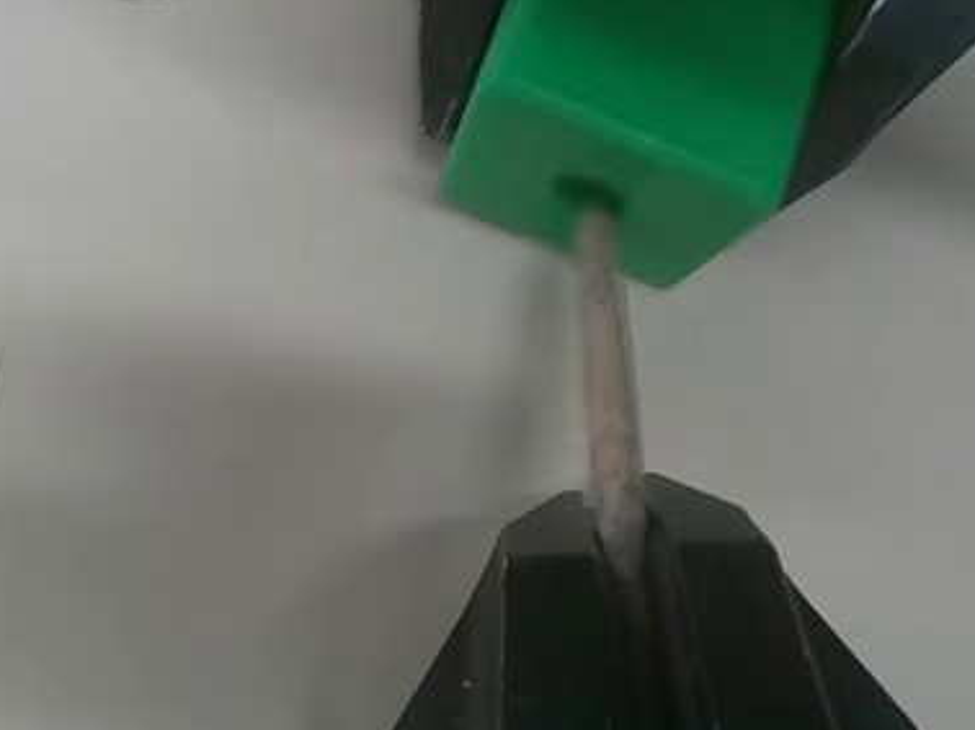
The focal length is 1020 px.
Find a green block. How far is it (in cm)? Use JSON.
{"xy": [656, 55], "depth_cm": 8.9}
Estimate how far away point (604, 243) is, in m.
0.101
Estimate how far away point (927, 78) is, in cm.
9.3
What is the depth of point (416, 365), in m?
0.109
